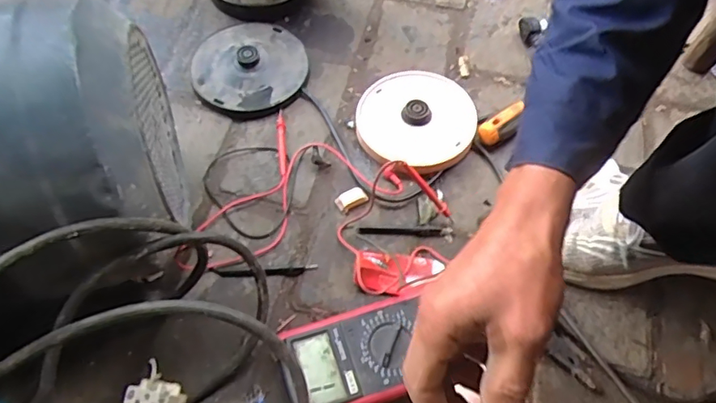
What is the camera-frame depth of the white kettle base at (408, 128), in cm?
63.8
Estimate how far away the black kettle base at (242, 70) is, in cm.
68.6
